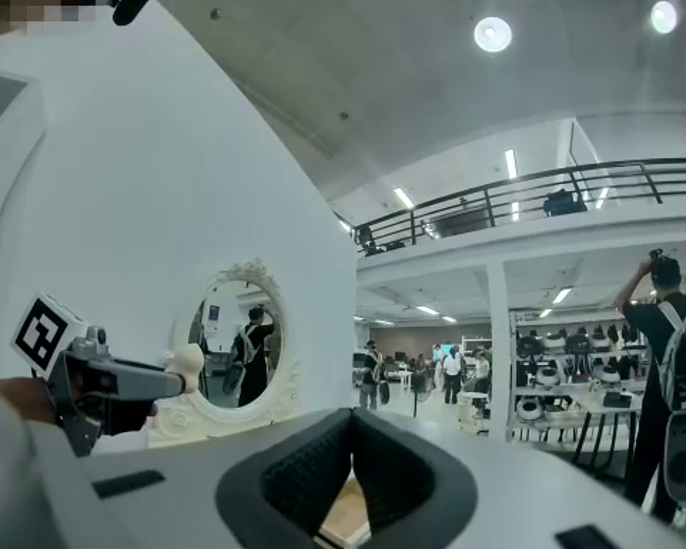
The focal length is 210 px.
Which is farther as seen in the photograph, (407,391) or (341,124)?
(407,391)

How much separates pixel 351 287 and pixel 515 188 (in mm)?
3187

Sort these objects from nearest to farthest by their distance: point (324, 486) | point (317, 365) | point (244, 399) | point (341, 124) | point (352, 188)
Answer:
point (324, 486)
point (244, 399)
point (317, 365)
point (341, 124)
point (352, 188)

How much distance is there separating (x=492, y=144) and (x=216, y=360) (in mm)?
5530

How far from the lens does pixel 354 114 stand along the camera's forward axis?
12.304 ft

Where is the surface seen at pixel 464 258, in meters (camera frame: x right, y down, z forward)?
(1.662, -0.250, 2.745)

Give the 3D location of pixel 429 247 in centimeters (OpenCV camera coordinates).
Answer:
(128.3, -42.2, 307.9)

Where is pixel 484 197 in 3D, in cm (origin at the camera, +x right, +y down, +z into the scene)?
(212.6, -123.3, 290.1)

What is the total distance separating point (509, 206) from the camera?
2731 millimetres

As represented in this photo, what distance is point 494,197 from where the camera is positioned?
2831 millimetres

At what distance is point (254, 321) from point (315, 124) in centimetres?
455.9

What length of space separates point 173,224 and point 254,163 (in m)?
0.551

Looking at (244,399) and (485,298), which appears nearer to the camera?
(244,399)

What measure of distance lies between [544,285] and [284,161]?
14.283 ft

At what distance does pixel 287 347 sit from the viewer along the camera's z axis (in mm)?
1019

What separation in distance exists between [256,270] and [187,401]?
1.994ft

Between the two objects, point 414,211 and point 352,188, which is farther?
point 352,188

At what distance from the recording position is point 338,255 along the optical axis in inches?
58.81

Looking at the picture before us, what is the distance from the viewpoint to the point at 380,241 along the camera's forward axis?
13.455 ft

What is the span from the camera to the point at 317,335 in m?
1.202

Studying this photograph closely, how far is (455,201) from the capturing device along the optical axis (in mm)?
3317

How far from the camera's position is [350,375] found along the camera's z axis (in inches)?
54.81

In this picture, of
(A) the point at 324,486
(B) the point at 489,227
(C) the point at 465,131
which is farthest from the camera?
(C) the point at 465,131
